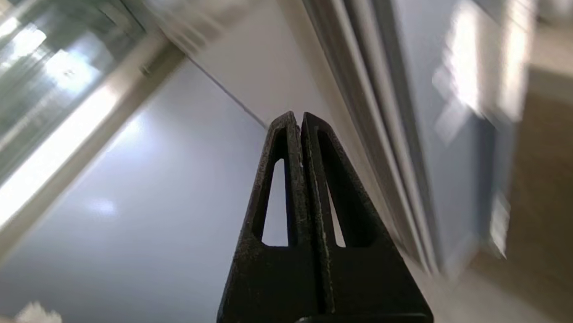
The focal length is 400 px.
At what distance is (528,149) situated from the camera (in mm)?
1229

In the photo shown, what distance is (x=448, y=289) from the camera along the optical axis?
1.097 meters

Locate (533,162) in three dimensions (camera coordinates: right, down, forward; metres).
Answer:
(0.719, 0.000, 1.203)

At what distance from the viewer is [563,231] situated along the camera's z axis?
1.083 metres

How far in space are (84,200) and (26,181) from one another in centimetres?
9.8

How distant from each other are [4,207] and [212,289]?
533 mm

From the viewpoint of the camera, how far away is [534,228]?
43.70 inches

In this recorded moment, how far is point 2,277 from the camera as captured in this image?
622 mm

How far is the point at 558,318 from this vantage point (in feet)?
3.260

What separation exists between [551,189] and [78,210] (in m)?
1.188

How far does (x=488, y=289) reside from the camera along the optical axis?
107.3cm

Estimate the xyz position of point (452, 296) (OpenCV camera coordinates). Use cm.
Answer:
(43.5, 35.5, 109.5)

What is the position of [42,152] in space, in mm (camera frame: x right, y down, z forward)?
(-413, -14, 649)

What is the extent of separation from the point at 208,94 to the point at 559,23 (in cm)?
55.7

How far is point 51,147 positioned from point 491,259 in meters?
1.079

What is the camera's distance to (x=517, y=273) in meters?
1.071

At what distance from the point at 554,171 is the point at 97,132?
1.198 meters

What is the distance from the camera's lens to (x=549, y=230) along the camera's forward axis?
1.096 meters
